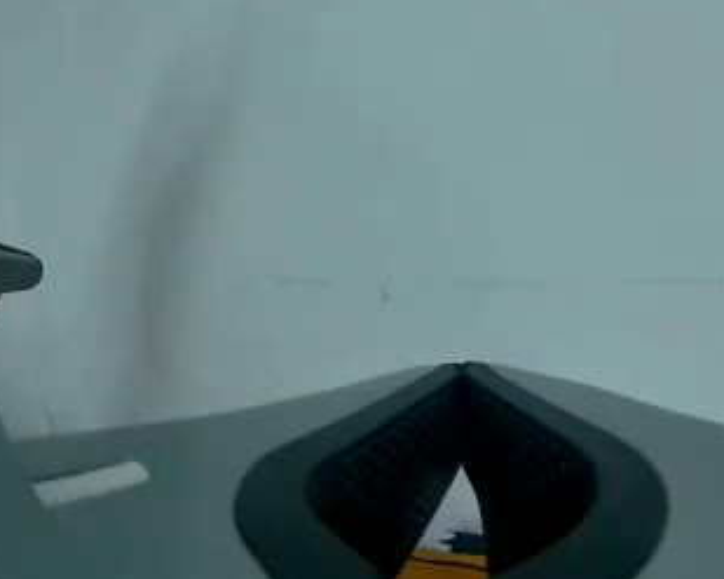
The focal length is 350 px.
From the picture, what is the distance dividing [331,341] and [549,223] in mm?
259

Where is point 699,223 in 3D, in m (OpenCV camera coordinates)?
(0.274, -0.039, 0.205)

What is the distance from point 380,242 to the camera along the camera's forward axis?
13.92 inches

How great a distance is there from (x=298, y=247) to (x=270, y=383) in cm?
18.0

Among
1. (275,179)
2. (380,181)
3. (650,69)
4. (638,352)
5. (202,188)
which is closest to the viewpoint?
(650,69)

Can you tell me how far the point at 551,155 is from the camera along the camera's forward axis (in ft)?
0.836

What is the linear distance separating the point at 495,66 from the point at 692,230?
232mm

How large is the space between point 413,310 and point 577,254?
6.46 inches

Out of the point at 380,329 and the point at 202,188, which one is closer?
the point at 380,329

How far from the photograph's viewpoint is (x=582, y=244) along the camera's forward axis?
260 mm

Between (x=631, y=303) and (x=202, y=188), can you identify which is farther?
(x=202, y=188)

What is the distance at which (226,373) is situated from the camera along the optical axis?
0.510 meters

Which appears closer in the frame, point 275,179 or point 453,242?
point 453,242

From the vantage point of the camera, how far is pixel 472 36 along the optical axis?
0.261m

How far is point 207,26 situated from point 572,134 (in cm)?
51.7

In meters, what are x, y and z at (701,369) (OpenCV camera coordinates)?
(0.288, 0.093, 0.230)

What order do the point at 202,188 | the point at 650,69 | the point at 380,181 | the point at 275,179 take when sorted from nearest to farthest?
the point at 650,69, the point at 380,181, the point at 275,179, the point at 202,188

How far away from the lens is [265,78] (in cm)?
38.8

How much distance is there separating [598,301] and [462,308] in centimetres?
12.4

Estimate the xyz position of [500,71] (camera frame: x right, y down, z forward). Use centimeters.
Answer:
(11.6, -19.2, 25.8)

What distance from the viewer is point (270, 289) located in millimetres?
437

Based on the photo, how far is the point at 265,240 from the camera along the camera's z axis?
427mm

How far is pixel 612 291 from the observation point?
25.6 cm
